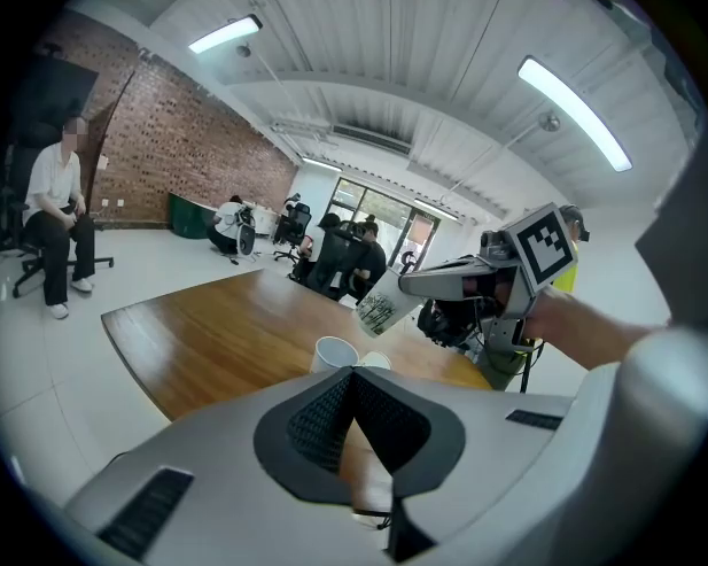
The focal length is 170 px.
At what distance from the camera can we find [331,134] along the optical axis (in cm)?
247.5

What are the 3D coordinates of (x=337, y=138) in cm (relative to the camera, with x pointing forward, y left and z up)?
(256.6, 29.1, 262.2)

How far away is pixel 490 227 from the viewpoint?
355.2cm

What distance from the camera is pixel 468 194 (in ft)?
10.046

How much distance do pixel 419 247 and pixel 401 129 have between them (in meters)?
3.217

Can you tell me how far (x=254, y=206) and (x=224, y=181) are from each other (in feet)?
2.935

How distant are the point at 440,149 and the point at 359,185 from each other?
2805mm

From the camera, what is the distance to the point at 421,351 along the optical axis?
586 mm

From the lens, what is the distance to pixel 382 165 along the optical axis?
3.773m

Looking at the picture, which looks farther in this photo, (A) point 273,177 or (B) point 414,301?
(A) point 273,177

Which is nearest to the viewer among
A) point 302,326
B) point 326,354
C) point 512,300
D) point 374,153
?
point 512,300

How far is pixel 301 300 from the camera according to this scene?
0.583 m

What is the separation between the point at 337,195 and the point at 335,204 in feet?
0.957

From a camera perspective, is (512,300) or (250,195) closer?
(512,300)

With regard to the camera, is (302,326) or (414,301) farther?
(302,326)

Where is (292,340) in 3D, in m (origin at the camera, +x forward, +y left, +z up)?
(0.383, 0.144, -0.135)

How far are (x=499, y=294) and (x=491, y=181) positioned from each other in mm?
3724

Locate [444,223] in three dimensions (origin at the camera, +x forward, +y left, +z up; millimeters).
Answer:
(4617, -2686, 1755)

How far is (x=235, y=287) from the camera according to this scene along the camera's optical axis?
18.20 inches

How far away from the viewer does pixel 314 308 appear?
0.575 metres

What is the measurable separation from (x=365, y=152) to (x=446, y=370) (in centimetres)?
358.4

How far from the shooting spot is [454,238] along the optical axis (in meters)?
4.622

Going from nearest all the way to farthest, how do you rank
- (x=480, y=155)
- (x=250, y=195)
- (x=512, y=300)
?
(x=512, y=300) < (x=480, y=155) < (x=250, y=195)
